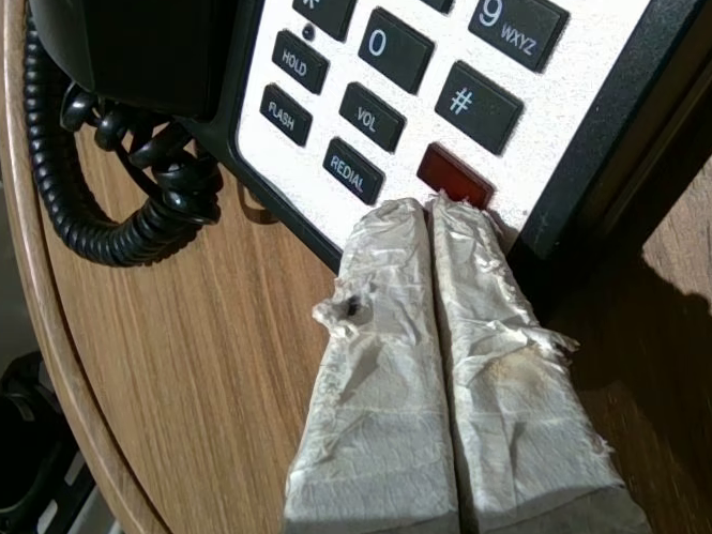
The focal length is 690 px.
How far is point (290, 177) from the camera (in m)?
0.157
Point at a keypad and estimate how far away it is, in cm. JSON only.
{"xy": [393, 49], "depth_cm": 12.4}
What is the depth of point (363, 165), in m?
0.137
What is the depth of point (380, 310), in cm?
9.5
